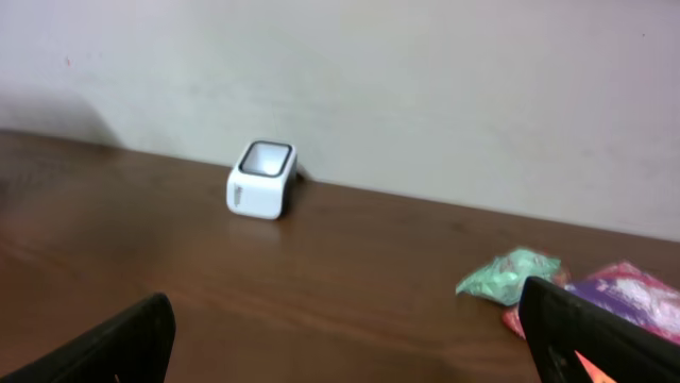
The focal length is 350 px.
<question>In the left-right direction, how far is the teal packet from the fingers?</question>
<answer>17.9 cm right</answer>
<question>Approach-axis distance from fingertips to the teal packet, please.</question>
<answer>24.4 cm</answer>
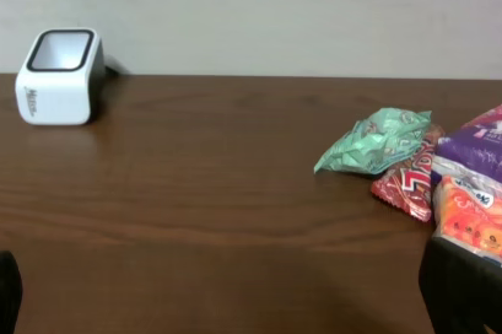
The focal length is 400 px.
<question>In the left-right direction, how far is the teal packet from the fingers?</question>
<answer>16.0 cm right</answer>
<question>Approach-axis distance from fingertips to the teal packet, please.</question>
<answer>26.8 cm</answer>
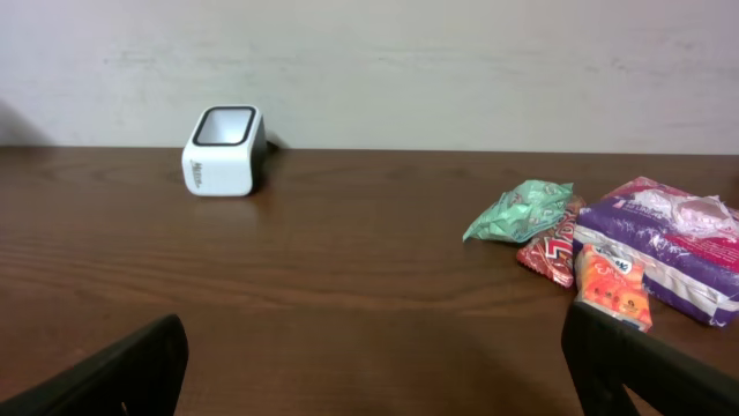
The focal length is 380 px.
<question>In the left-right direction, how far is the teal packet from the fingers?</question>
<answer>16.0 cm right</answer>
<question>Approach-axis distance from fingertips to the teal packet, please.</question>
<answer>26.8 cm</answer>
